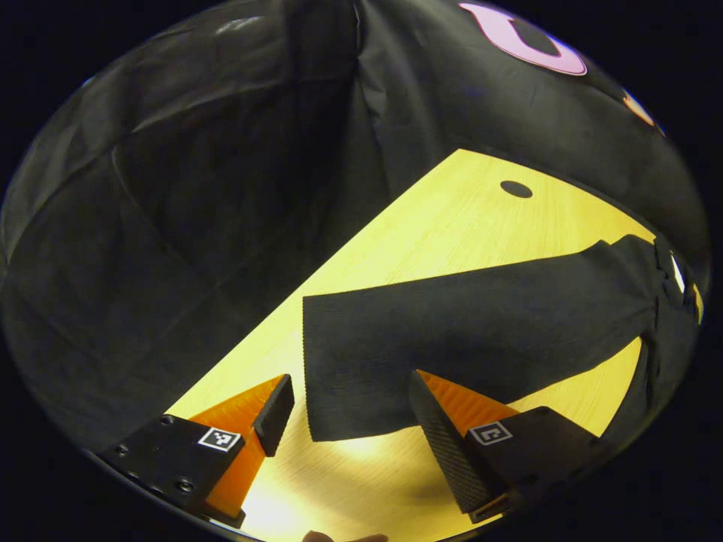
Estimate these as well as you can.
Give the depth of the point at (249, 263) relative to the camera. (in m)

0.45 metres

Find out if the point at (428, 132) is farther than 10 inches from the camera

Yes

